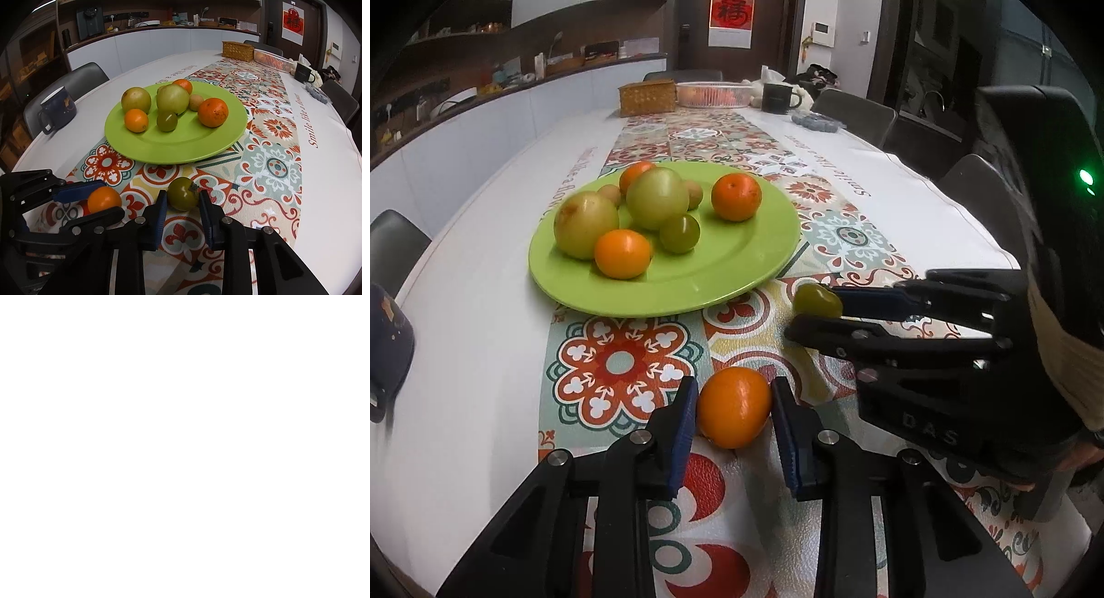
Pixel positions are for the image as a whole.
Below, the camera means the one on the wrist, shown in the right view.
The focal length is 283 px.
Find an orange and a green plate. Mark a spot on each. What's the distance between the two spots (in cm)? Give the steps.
Orange: pixel (734, 407), depth ~ 10.4 cm
Green plate: pixel (737, 285), depth ~ 15.7 cm
Gap across the image ~ 5.1 cm
Depth gap = 15.7 - 10.4 = 5.3 cm
Distance = sqrt(gap across the image**2 + depth gap**2) = sqrt(5.1**2 + 5.3**2) = 7.4 cm
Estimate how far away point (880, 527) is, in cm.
8.9
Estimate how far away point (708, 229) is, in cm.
21.9
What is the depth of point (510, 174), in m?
0.36
